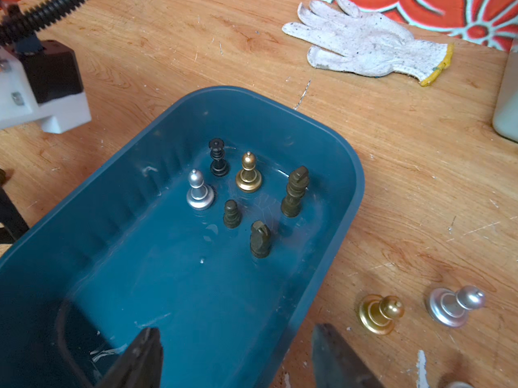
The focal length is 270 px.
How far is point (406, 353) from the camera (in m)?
0.19
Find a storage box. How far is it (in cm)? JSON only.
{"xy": [192, 285], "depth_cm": 21.8}
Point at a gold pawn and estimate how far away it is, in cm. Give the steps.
Position in the image: (380, 312)
Edge pixels: (357, 313), (402, 316)
Size in pixels = √((402 - 357)² + (316 - 313)²) = 45 px
Real size ≈ 3.2 cm
Depth = focal length · real size / size in pixels = 270 · 3.2 / 45 = 19.2 cm
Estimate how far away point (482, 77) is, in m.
0.34
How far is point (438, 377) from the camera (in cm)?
18.3
